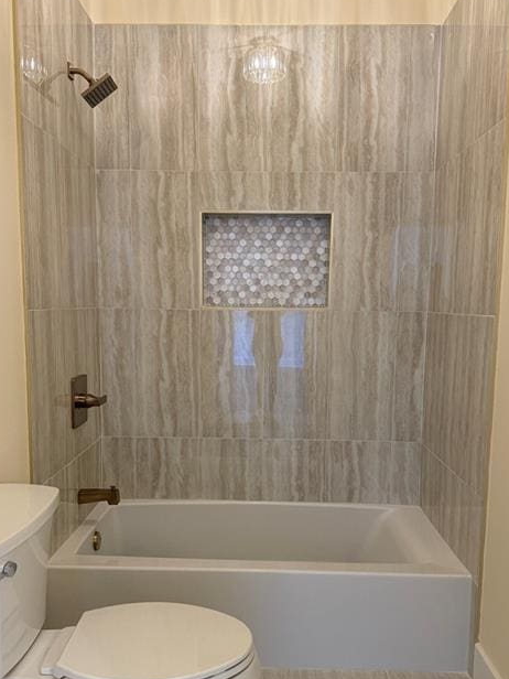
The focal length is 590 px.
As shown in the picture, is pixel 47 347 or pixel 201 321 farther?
pixel 201 321

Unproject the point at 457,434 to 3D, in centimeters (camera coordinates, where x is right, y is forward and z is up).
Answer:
(75, 216, -35)

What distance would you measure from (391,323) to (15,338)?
5.07 ft

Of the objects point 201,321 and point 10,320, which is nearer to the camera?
point 10,320

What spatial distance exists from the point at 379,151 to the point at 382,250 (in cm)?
41

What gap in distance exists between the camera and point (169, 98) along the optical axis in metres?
2.55

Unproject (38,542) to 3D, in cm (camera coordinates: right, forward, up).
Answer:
(-55, 146, -51)

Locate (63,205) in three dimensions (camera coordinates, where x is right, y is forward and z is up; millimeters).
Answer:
(-706, 2215, 492)

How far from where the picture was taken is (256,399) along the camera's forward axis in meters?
2.64

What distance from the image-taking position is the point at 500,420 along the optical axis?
5.86 feet

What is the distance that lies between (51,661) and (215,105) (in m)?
2.13

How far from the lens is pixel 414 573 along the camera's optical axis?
199 cm

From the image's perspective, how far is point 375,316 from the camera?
2.60 m

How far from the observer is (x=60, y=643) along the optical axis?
1463mm

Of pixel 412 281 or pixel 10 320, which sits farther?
pixel 412 281

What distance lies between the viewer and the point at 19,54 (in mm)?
1857

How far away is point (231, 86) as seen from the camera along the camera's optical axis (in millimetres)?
2542

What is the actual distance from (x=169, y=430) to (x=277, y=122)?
1.41 m

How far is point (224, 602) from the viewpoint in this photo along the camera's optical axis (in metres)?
1.98

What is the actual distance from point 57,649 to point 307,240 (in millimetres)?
1861

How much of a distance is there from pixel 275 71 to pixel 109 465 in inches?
73.2
